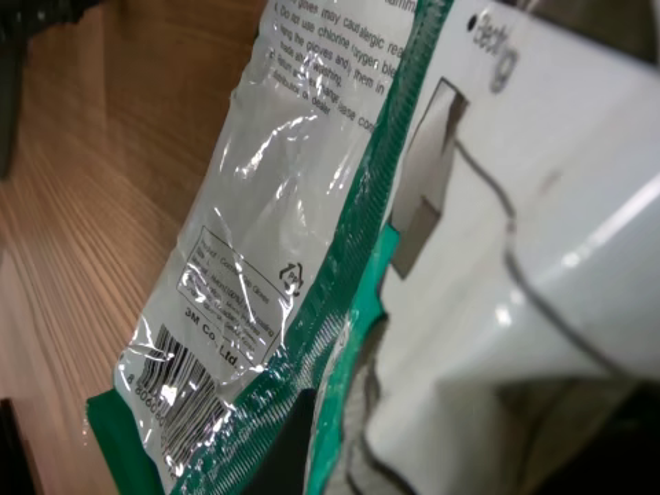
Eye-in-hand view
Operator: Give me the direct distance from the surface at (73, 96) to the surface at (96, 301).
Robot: 115 millimeters
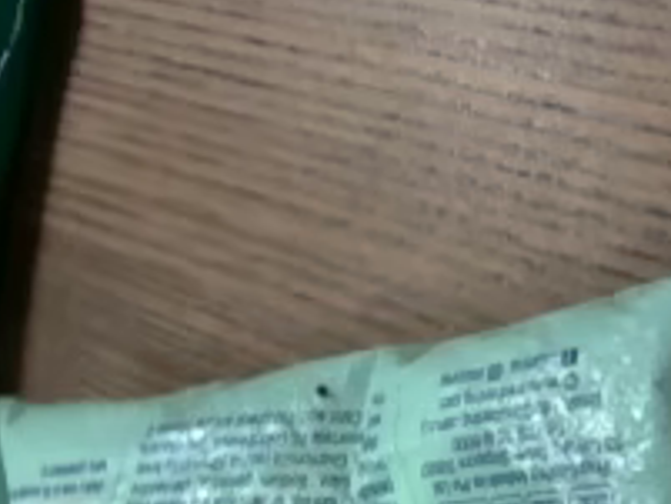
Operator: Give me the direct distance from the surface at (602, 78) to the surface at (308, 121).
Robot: 45 millimeters
